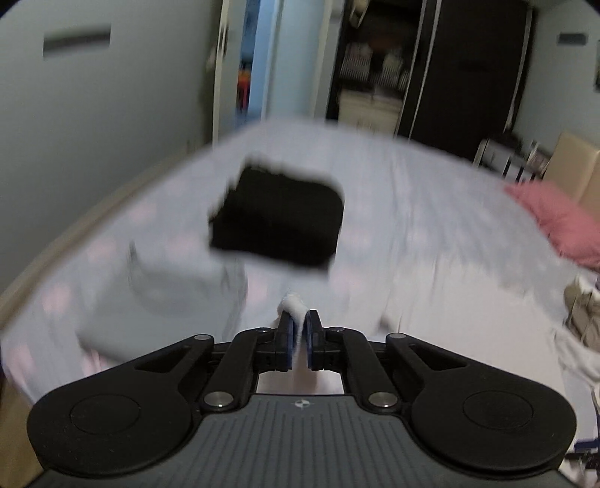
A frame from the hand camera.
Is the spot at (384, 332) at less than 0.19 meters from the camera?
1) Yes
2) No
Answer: 2) No
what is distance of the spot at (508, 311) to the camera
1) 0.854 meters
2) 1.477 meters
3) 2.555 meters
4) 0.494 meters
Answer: 4) 0.494 meters
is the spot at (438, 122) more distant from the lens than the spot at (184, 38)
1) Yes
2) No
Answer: 1) Yes
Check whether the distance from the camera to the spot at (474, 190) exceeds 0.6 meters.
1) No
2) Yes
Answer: 2) Yes
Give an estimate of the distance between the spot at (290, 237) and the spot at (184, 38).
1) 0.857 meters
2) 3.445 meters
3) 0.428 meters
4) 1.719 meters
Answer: 4) 1.719 meters
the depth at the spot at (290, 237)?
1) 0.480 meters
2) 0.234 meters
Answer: 1) 0.480 meters
